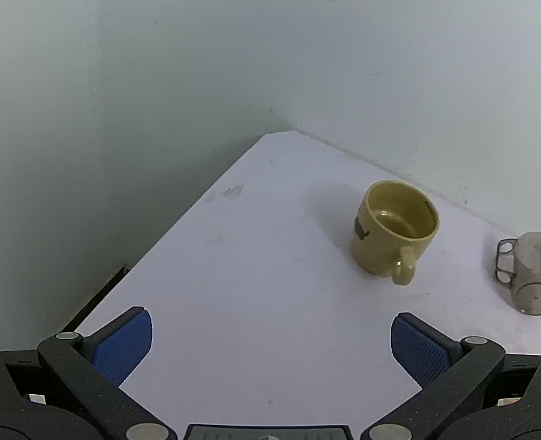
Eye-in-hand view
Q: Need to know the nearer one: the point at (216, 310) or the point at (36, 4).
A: point at (216, 310)
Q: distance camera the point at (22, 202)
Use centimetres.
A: 68.7
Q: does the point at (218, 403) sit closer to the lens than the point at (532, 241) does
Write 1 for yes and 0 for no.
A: 1
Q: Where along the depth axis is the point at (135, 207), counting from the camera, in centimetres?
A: 92.9
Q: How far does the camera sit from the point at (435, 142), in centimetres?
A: 51.4
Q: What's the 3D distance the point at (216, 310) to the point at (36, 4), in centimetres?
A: 54.8
